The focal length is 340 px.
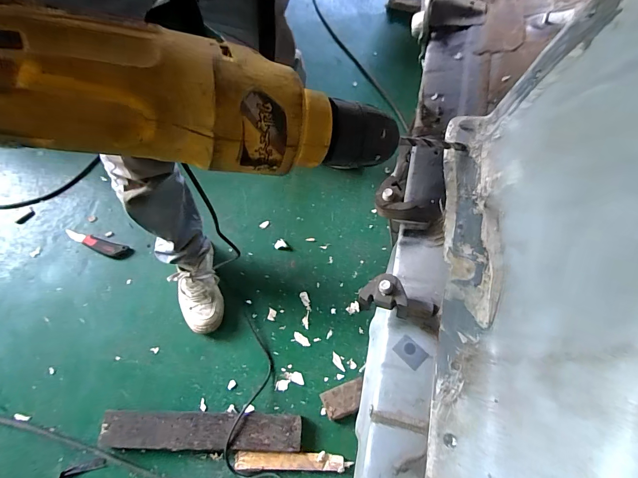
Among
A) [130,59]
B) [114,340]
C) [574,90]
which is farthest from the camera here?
[114,340]

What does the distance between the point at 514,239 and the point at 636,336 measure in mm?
81

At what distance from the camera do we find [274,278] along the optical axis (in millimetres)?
959

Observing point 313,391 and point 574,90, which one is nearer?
point 574,90

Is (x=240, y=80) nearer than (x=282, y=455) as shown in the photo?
Yes

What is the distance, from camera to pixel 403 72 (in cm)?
127.3

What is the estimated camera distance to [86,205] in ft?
3.45

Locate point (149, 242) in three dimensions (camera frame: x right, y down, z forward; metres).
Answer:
(-0.495, 0.010, 1.000)

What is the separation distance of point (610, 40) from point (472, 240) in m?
0.12

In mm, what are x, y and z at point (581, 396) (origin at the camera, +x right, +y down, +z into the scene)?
(103, 61, 134)

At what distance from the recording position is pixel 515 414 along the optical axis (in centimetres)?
16.5

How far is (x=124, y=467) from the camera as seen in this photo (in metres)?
0.81

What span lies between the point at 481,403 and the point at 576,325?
6.7 centimetres

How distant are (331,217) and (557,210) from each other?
867 millimetres

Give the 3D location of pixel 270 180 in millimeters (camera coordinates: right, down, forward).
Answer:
(-151, -180, 1057)

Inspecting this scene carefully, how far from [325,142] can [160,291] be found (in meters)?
0.92

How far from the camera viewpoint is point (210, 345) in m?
0.90

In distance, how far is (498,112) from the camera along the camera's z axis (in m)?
0.24

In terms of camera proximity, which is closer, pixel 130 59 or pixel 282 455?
pixel 130 59

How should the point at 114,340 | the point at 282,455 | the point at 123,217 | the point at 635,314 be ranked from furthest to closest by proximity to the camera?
1. the point at 123,217
2. the point at 114,340
3. the point at 282,455
4. the point at 635,314

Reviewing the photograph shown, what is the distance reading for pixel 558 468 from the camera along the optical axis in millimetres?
135

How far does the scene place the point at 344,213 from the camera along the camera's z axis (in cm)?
102.5

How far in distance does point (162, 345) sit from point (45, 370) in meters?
0.30
